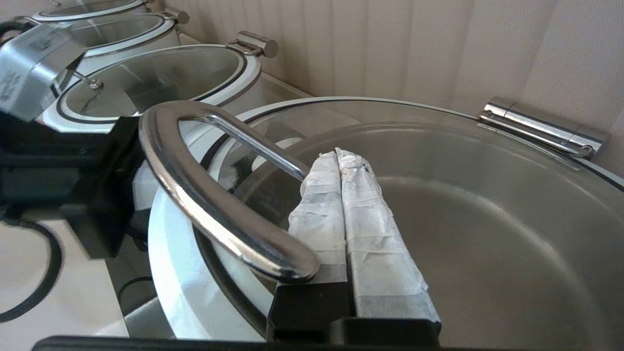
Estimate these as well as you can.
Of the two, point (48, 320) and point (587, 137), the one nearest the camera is point (587, 137).
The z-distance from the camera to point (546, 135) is two hundred ninety-seven millimetres.
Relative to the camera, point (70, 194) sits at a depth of one hundred eighty-two millimetres.
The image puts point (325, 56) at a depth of five hundred forty-two millimetres.
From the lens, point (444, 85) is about three hundred eighty-seven millimetres away.
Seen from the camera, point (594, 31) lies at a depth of two hundred sixty-five millimetres.
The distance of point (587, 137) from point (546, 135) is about thirty millimetres.
